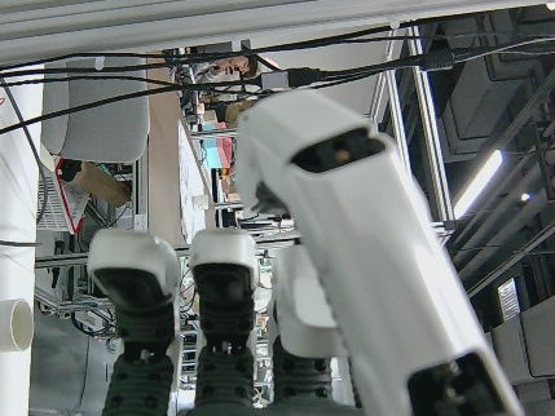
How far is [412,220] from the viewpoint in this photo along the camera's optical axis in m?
0.111

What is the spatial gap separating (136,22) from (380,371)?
514mm

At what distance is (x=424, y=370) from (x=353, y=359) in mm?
14

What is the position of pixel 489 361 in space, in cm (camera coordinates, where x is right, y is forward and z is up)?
(3.5, 10.1, -2.5)

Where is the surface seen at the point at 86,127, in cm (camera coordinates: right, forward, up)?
(-58.2, 180.5, 24.6)

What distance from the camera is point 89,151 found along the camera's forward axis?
1.801 meters

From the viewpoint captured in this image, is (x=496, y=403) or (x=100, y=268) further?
(x=100, y=268)

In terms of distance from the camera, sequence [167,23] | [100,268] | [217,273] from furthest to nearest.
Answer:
[167,23], [217,273], [100,268]

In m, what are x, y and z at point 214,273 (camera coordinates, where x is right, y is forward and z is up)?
(-0.020, 0.186, -0.020)

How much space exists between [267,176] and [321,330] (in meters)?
0.061

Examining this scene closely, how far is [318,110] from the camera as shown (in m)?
0.131

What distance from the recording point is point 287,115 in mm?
134

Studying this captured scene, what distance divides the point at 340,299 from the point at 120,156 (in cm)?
180.7

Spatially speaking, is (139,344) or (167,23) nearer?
(139,344)

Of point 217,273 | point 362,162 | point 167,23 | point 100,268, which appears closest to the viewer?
point 362,162

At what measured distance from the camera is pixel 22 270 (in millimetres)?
1158

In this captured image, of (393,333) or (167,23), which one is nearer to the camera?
(393,333)

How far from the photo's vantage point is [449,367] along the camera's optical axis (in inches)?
3.90

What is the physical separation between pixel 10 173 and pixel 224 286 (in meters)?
1.098

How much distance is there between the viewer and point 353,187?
0.116m

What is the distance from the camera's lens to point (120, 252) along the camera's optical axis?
6.17 inches

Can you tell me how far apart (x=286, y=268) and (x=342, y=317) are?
0.077 metres

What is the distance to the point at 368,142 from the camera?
0.122 m
